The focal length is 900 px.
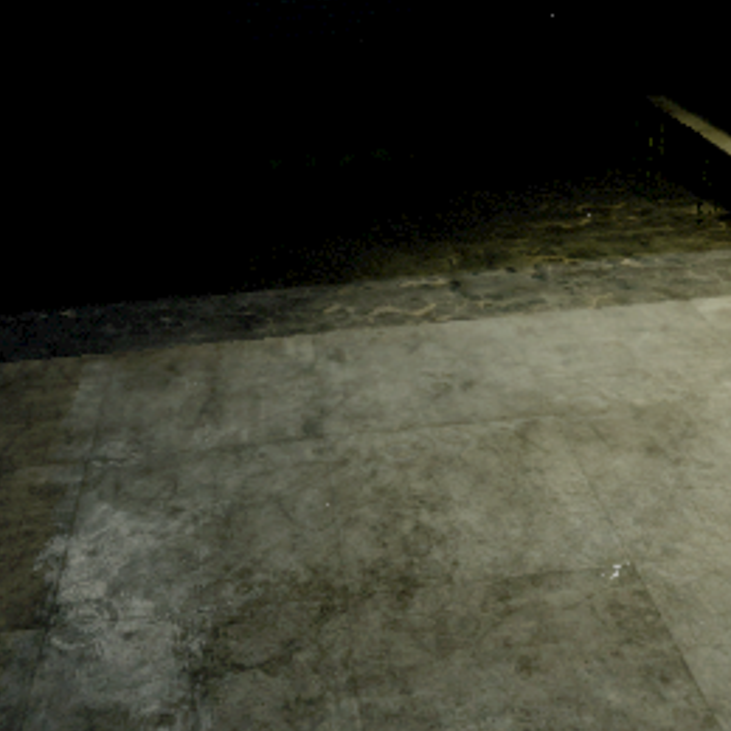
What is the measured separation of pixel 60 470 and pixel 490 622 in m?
2.43

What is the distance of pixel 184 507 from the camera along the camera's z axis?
14.1 ft

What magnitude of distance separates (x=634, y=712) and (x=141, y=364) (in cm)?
371

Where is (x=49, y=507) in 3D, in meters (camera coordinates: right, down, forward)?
(-1.56, 0.72, 4.37)

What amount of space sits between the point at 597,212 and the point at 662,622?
702 centimetres

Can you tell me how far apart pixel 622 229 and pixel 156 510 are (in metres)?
6.46

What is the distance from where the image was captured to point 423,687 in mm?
3235

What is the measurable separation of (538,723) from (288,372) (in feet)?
9.55

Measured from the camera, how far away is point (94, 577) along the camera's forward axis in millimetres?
3885

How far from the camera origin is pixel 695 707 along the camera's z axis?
3093 mm

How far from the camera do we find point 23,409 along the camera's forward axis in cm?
524

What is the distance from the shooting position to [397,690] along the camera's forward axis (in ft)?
10.6

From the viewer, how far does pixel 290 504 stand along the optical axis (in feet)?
14.1

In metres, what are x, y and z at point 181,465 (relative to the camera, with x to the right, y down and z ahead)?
(-0.96, 0.54, 4.64)

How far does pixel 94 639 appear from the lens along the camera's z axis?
11.6ft

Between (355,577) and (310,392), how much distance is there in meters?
1.65

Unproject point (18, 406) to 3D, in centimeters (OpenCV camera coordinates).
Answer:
(-203, 27, 527)

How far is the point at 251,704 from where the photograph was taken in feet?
10.5
